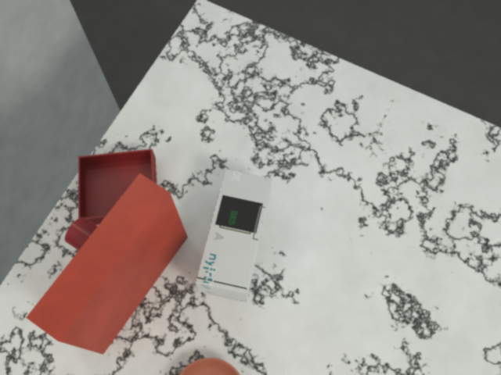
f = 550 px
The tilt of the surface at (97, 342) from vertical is 0 degrees.
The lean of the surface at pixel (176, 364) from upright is 90 degrees.
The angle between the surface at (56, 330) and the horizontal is 0 degrees.
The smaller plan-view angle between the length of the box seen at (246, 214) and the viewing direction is 13 degrees.
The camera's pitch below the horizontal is 69 degrees.
